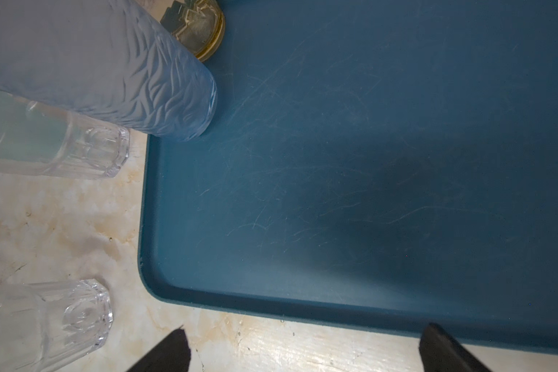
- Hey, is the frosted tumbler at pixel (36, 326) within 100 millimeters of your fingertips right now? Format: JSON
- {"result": false}
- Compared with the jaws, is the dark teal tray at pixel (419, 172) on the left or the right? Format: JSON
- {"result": "right"}
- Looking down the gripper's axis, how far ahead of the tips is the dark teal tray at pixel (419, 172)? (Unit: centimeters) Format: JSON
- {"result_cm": 9.0}
